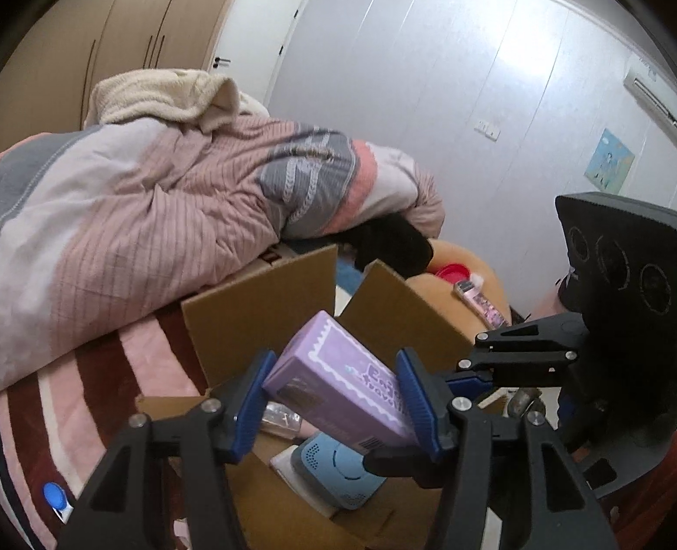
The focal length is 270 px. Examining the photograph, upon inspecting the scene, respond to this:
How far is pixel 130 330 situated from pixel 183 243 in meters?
0.13

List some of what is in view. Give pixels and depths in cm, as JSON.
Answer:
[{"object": "purple box", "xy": [337, 381], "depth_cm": 8.5}, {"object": "open cardboard box", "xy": [259, 311], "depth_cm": 17.1}]

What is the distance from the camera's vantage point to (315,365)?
8.4 centimetres

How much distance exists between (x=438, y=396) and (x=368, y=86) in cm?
223.9

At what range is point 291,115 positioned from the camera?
2.25 meters

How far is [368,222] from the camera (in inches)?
20.13

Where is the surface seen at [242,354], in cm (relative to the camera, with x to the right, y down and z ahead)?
(-6.6, 5.4, 16.9)

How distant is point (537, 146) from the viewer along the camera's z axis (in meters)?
1.16

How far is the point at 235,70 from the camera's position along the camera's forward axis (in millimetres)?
1838

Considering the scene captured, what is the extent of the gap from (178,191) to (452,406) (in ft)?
1.76

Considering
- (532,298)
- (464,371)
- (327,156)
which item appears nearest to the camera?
(464,371)

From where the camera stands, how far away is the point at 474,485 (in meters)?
0.04

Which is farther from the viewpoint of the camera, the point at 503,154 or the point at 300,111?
the point at 300,111

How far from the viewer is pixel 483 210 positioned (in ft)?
5.06

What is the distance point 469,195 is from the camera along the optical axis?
1567 millimetres

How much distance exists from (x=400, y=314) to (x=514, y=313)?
5.999 ft

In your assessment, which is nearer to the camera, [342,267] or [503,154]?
[342,267]

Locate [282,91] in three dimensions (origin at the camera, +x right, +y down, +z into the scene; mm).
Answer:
(-570, -1884, 2218)
